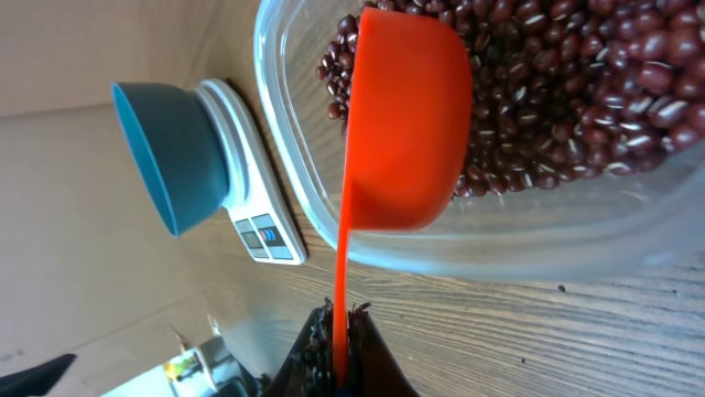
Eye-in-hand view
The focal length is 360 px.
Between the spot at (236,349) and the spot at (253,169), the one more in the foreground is the spot at (253,169).
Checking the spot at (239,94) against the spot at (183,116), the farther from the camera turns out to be the spot at (239,94).
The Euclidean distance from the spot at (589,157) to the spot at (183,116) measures 12.7 inches.
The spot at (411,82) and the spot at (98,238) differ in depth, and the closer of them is the spot at (411,82).
